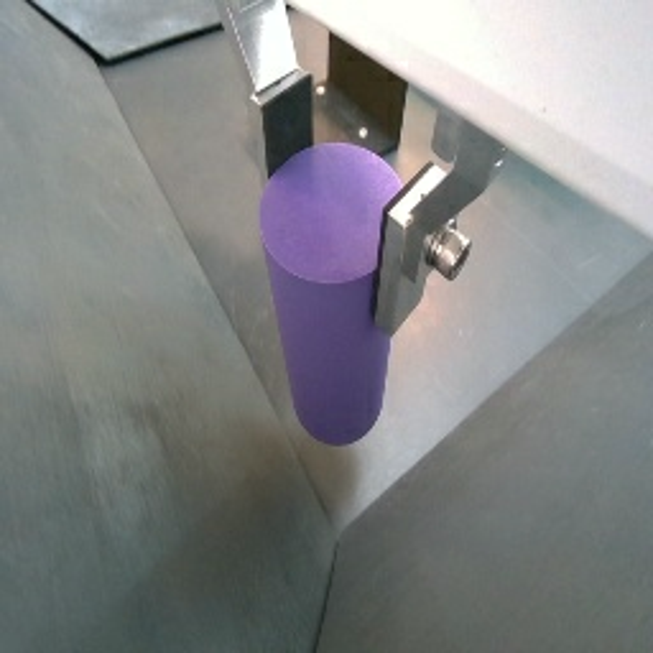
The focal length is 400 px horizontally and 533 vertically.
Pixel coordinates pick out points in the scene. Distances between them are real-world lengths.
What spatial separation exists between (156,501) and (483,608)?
0.126 meters

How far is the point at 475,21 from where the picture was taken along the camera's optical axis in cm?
6.3

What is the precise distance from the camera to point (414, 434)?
257 millimetres

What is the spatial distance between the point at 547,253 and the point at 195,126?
35.7 cm

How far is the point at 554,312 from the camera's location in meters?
0.306

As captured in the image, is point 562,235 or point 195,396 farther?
point 562,235

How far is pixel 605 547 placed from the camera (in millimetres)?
136

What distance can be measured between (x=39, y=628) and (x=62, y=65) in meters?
0.422

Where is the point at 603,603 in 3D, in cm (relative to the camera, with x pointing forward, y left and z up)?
(12.2, -8.8, -6.4)

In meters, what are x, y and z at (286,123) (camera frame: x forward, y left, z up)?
(0.136, 0.011, 0.052)

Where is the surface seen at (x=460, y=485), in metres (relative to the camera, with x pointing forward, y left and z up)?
(0.201, -0.072, -0.061)

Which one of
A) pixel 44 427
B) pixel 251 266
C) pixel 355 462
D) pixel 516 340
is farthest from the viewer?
pixel 251 266

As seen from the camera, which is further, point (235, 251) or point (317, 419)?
point (235, 251)

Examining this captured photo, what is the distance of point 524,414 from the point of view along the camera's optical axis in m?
0.225

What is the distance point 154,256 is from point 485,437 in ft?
0.753

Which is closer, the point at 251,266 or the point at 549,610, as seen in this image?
the point at 549,610

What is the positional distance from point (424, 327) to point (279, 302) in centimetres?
18.4

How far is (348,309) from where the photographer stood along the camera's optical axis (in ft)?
0.416

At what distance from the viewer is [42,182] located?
0.789 ft

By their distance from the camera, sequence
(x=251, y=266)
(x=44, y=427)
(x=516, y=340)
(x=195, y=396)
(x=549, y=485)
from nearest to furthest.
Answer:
(x=44, y=427), (x=549, y=485), (x=195, y=396), (x=516, y=340), (x=251, y=266)

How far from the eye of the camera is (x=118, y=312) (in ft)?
0.695

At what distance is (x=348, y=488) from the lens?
240 mm

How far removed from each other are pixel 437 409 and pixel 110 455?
0.640 ft
